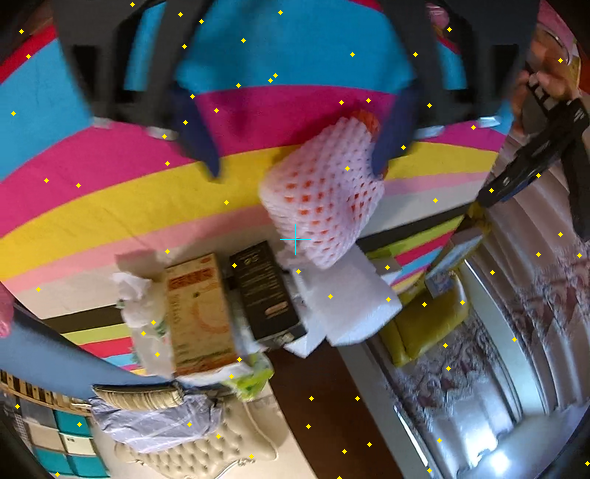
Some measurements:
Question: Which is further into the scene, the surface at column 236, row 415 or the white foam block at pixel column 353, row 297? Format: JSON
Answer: {"answer": "surface at column 236, row 415"}

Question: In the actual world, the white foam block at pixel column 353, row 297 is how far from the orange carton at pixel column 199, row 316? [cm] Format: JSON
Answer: {"answer_cm": 13.0}

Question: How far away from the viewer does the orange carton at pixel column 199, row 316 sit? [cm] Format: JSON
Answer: {"answer_cm": 15.3}

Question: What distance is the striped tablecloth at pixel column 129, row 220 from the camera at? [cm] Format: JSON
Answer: {"answer_cm": 13.4}

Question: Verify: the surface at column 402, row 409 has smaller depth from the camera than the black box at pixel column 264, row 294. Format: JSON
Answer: {"answer": false}

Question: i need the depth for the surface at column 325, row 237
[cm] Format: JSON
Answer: {"answer_cm": 13.7}

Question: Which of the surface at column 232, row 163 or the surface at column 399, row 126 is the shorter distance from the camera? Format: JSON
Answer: {"answer": "surface at column 399, row 126"}

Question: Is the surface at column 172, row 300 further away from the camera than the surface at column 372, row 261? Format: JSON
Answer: {"answer": false}

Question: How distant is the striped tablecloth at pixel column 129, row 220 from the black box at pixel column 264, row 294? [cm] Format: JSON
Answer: {"answer_cm": 12.1}

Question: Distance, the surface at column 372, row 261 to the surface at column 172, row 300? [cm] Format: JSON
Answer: {"answer_cm": 28.4}

